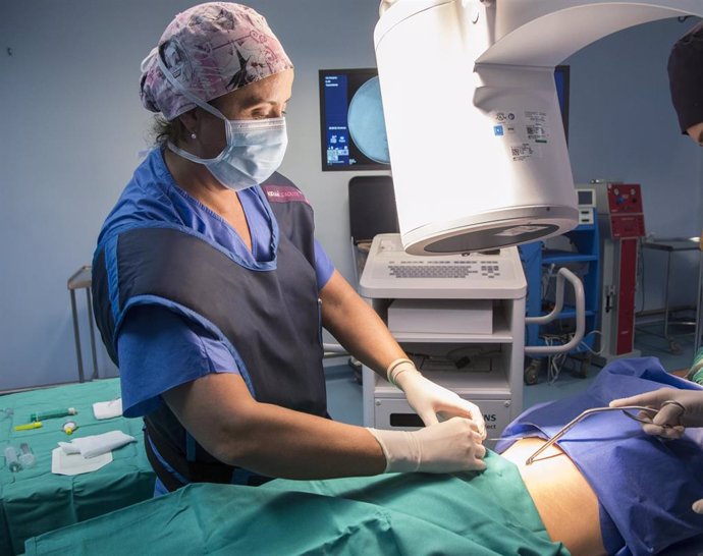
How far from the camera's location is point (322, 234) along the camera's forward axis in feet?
12.4

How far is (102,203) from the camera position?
3465 mm

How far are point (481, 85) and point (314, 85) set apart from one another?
3.05 metres

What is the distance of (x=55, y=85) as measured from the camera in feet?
10.8

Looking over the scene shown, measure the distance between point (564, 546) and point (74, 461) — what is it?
3.85 feet

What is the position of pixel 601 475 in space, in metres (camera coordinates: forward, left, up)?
(1.14, -0.49, -0.39)

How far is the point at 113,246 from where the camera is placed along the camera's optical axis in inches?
37.7

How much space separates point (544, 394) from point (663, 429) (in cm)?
234

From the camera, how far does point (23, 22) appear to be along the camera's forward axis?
126 inches

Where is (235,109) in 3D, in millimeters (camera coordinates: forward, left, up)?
(1080, 215, 314)

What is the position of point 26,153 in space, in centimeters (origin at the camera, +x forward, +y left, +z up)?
(331, 185, 71)

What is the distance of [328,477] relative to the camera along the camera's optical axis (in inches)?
37.2

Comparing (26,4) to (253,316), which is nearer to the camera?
(253,316)

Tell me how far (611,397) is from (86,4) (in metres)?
3.36

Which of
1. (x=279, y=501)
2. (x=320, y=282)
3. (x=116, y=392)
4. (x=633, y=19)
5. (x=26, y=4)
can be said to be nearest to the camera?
(x=633, y=19)

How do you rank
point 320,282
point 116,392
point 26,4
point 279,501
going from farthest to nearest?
point 26,4, point 116,392, point 320,282, point 279,501

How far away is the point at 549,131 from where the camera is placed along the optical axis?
2.51ft

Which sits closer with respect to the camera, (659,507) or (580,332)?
(659,507)

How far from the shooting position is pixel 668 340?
13.3 feet

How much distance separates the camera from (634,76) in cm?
412

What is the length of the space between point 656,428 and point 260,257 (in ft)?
2.88

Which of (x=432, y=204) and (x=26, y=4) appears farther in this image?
(x=26, y=4)

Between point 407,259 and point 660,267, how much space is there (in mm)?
3295
